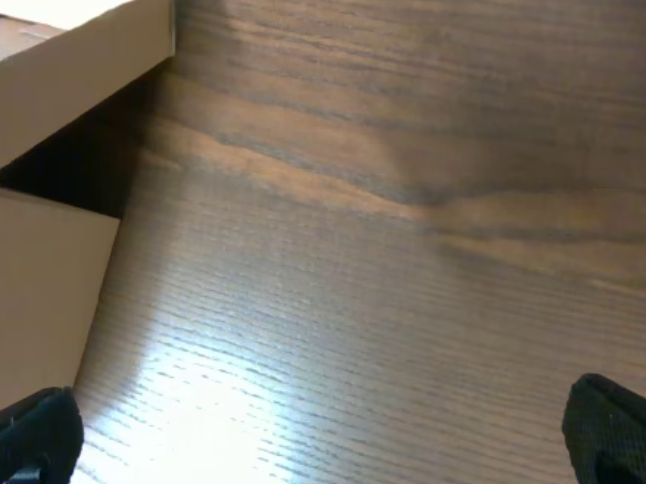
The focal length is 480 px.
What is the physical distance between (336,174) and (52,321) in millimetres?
158

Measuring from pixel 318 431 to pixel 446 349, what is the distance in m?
0.077

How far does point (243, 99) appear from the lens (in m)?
0.258

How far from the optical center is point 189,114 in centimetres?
26.2

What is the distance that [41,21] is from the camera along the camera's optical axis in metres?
0.275

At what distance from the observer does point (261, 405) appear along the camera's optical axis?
0.248 meters

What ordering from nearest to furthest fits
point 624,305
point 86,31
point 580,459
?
point 580,459, point 86,31, point 624,305

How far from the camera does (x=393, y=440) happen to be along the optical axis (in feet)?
0.779

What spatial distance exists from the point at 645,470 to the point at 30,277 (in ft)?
0.729

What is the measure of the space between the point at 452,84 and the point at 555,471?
195mm

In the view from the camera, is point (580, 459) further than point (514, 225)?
No

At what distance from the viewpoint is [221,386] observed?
0.251 meters

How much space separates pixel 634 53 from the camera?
0.232 metres

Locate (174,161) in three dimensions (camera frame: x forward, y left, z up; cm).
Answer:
(26.2, 8.2, 4.5)

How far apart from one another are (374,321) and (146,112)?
0.170 meters

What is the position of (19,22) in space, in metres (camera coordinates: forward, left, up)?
(0.277, 0.179, 0.129)

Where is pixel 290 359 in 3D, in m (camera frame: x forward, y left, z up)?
(0.247, 0.017, -0.061)

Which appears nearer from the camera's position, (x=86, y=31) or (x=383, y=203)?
(x=86, y=31)

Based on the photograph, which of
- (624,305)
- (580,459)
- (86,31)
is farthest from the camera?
(624,305)

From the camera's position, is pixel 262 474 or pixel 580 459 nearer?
pixel 580 459

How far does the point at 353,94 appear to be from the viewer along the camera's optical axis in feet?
0.821

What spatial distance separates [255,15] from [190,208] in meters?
0.111

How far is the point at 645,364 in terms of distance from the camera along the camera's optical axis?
0.223 metres
